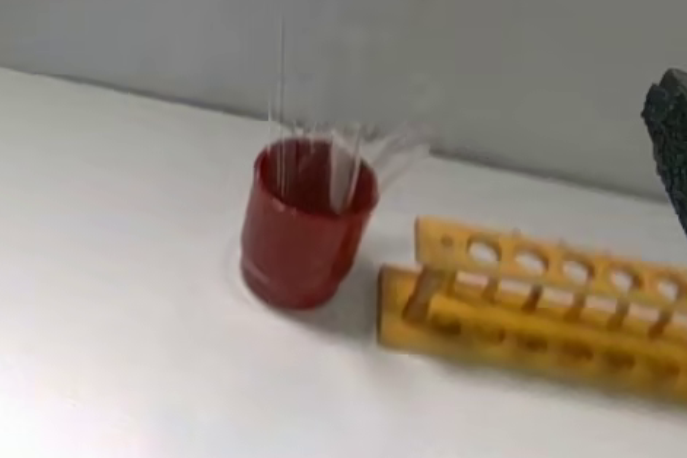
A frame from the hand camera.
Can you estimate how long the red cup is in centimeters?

11.3 centimetres

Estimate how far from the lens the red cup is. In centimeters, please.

58.8 centimetres

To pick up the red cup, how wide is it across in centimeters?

7.3 centimetres

